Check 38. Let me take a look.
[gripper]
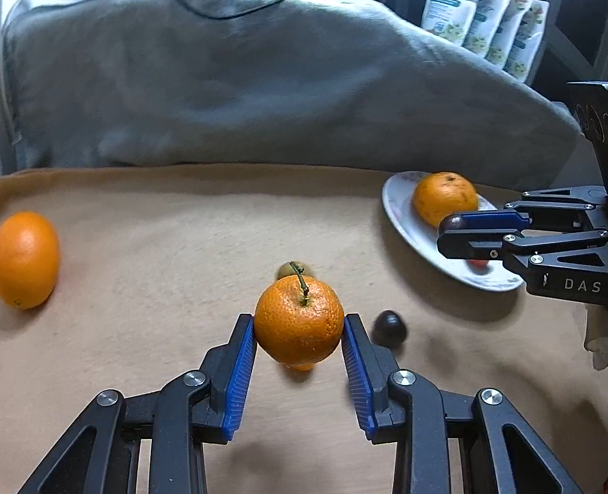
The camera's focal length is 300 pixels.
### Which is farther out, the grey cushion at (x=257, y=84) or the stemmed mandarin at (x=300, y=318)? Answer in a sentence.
My answer is the grey cushion.

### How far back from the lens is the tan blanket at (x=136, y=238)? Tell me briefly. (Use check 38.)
Close to 8.5 inches.

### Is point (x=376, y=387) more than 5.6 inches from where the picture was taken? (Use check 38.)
No

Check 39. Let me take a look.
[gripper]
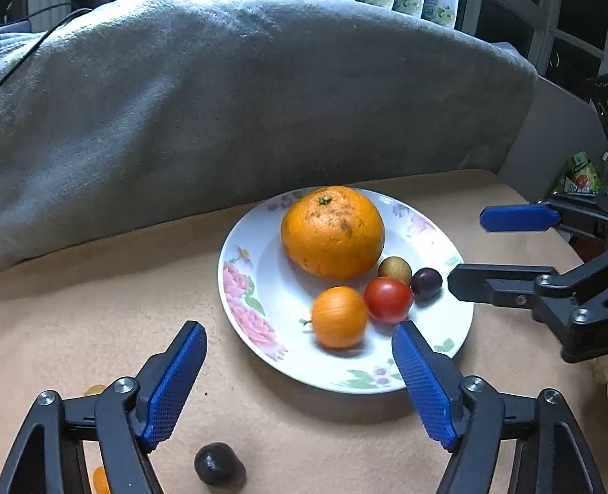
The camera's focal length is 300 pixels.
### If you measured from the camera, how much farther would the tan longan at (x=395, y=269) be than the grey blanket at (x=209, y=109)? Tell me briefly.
1.1 inches behind.

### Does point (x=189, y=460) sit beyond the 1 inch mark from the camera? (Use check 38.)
Yes

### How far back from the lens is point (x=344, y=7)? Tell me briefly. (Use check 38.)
8.0 inches.

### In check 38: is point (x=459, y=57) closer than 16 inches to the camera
Yes

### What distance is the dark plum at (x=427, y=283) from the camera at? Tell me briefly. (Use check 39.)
Somewhere near 7.5 inches.

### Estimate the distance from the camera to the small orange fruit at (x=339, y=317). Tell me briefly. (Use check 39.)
Looks like 6.5 inches.

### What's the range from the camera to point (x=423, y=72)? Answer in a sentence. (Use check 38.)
It's 9.4 inches away.

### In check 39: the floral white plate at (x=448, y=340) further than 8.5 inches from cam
No

